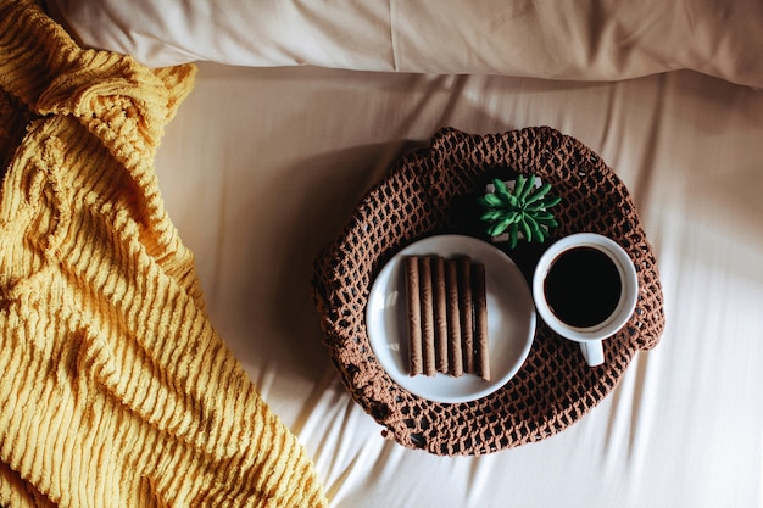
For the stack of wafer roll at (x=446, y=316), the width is 0.075 metres.
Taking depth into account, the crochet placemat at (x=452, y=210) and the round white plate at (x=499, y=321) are 0.117 metres apart.
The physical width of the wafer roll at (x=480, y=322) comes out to 0.012 metres.
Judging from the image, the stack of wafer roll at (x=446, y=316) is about 0.115 metres long.
